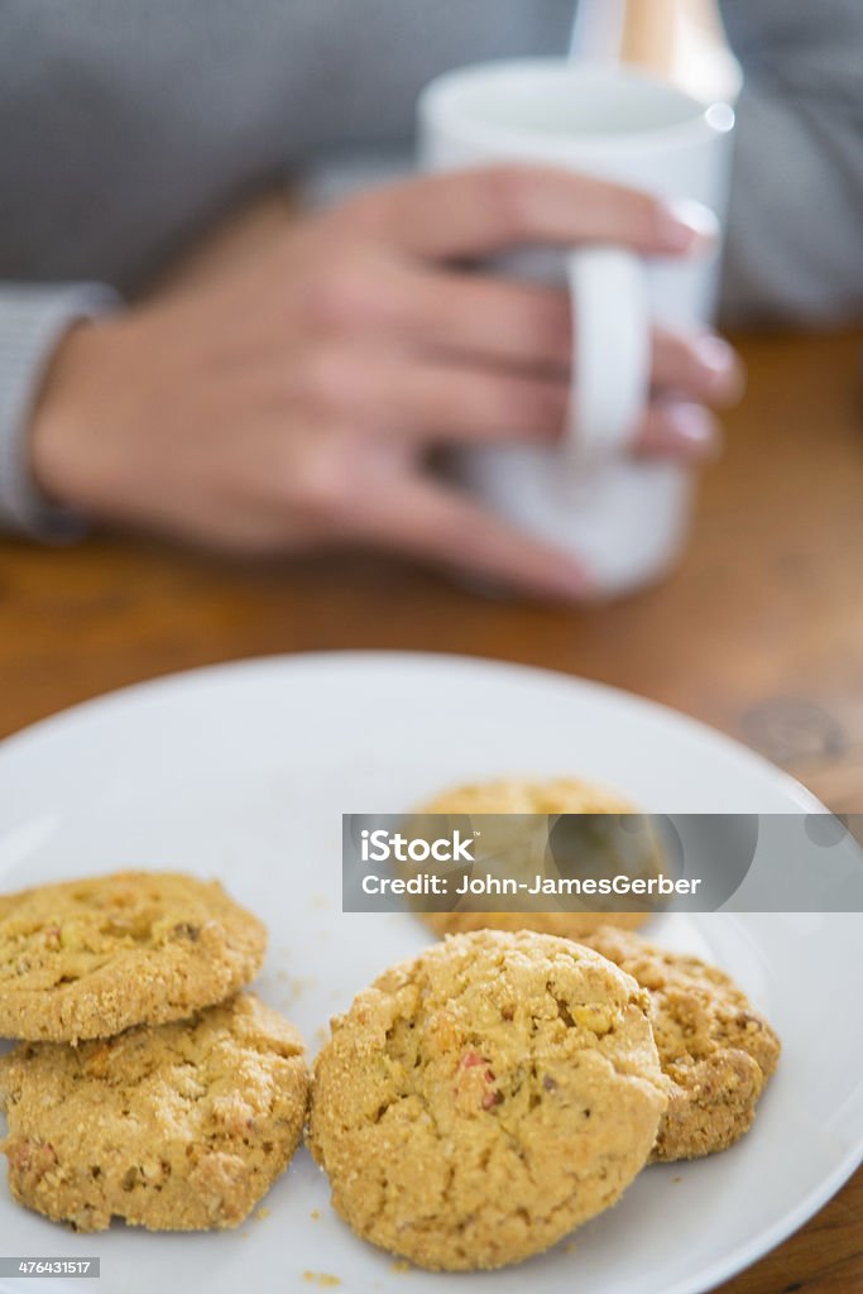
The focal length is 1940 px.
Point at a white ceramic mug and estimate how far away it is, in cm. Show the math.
Pixel: (602, 297)
Edge pixels: (575, 63), (613, 592)
Size in the image = √((613 − 575)² + (592 − 63)²) = 530 px
Physical size ≈ 13.3 cm
Distance from the camera = focal length × physical size ÷ size in the image = 1940 × 13.3 ÷ 530 = 48.7 cm
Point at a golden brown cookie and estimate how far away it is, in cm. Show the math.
Pixel: (485, 1098)
Edge pixels: (335, 1204), (641, 990)
Size in the image = √((641 − 335)² + (1204 − 990)²) = 373 px
Physical size ≈ 6.5 cm
Distance from the camera = focal length × physical size ÷ size in the image = 1940 × 6.5 ÷ 373 = 33.8 cm
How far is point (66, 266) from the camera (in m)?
0.645
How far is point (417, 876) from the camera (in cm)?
40.6
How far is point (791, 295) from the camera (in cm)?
62.9
